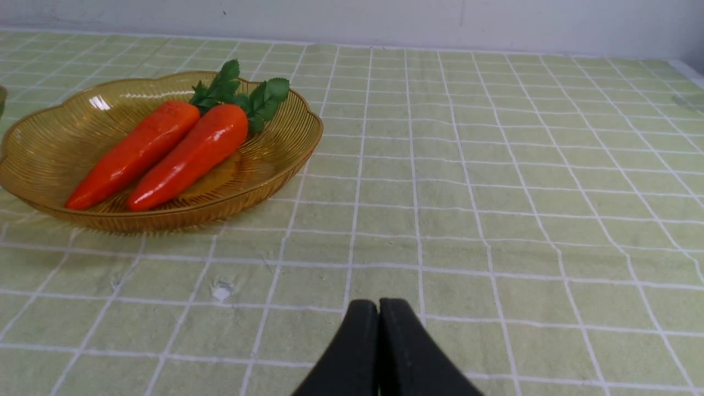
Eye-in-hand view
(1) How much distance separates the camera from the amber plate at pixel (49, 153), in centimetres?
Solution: 41.7
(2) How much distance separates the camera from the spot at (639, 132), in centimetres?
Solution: 52.3
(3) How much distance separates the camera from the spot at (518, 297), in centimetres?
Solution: 32.3
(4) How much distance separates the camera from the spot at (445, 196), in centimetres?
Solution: 41.6
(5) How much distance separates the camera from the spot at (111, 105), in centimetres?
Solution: 47.7
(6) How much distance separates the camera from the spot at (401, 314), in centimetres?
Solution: 10.5
